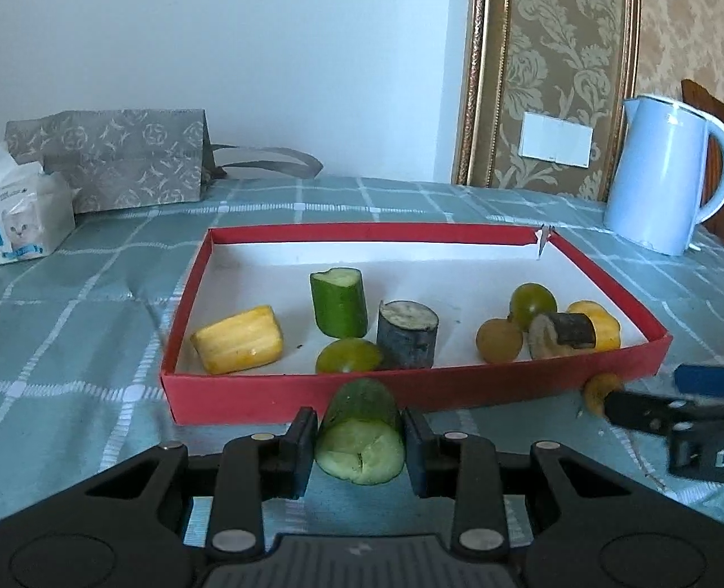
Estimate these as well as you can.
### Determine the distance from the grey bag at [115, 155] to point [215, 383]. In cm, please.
Somewhere around 41.5 cm.

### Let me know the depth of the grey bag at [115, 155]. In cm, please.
Its depth is about 43.9 cm.

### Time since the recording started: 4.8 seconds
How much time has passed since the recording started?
4.8 seconds have passed since the recording started.

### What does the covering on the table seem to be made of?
It seems to be made of woven fabric.

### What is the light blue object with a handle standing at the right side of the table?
A kettle or jug

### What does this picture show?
A black gripper holds a green cucumber-like piece in front of a shallow red-rimmed box containing pieces of produce, on a cloth-covered table.

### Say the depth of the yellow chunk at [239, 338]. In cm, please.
It's about 22.0 cm away.

